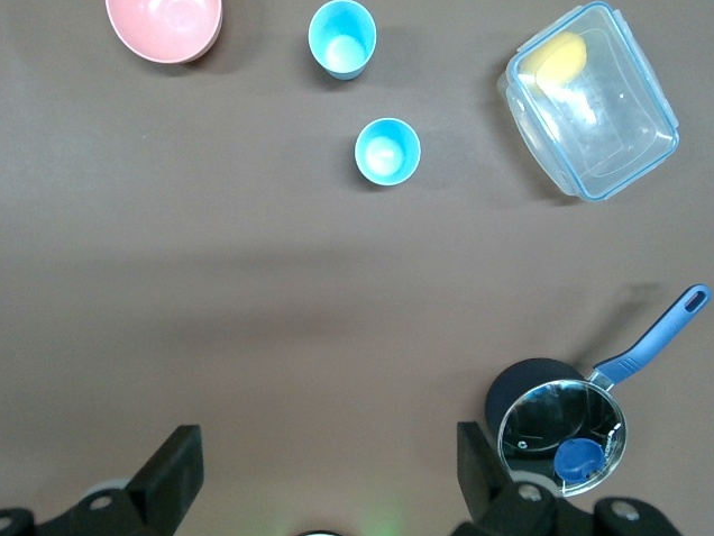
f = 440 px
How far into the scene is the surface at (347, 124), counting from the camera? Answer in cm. 58.1
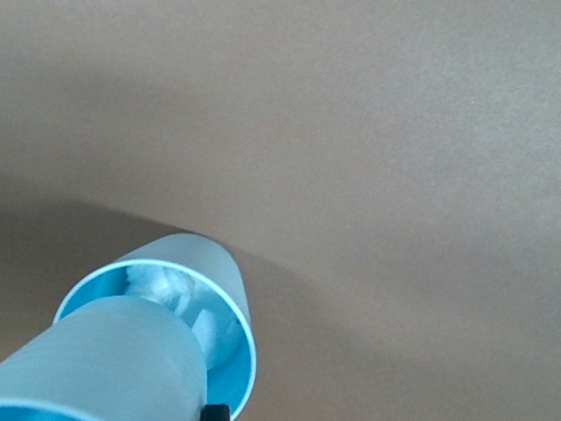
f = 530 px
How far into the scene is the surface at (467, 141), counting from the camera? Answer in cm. 25.2
